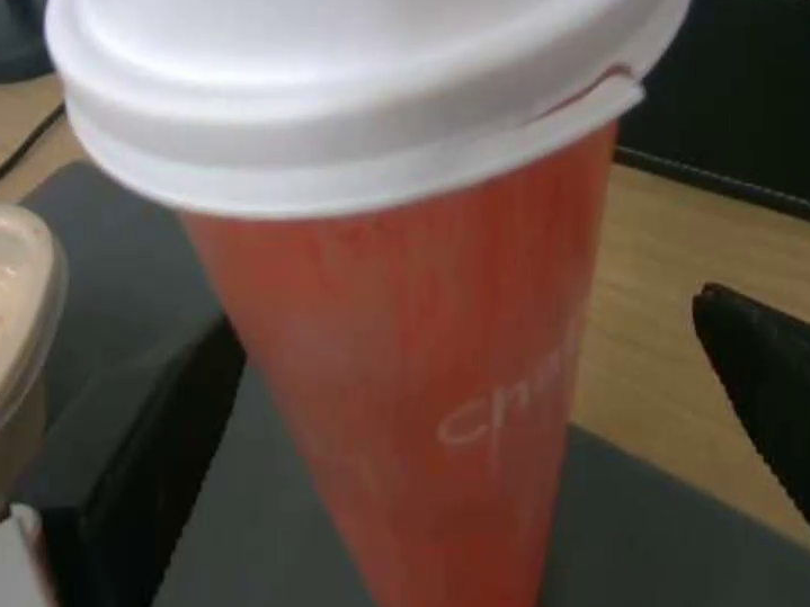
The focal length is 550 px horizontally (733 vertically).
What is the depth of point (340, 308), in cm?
7.0
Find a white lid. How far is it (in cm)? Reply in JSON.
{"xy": [296, 30], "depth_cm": 5.2}
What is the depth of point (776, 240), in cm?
27.5
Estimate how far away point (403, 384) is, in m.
0.080
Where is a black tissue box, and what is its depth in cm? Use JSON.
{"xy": [770, 92], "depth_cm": 26.0}
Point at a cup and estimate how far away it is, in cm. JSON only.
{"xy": [337, 50], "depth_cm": 5.2}
